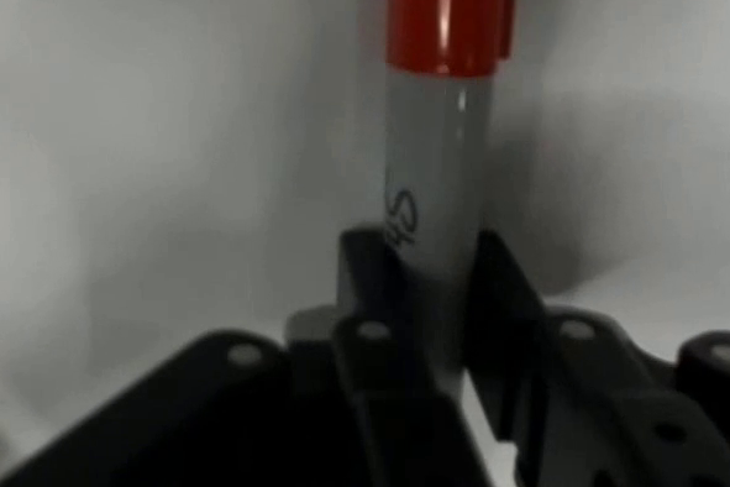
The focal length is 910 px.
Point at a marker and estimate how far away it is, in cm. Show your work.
Pixel: (447, 47)
Endpoints: (386, 61), (493, 72)
Apparent span = √((493 − 386)² + (72 − 61)²) = 108 px
Physical span ≈ 1.7 cm
Distance from the camera = focal length × physical span ÷ apparent span = 910 × 1.7 ÷ 108 = 14.3 cm
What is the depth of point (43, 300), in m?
0.174
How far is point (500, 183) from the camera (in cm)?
16.8
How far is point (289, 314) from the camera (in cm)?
17.6
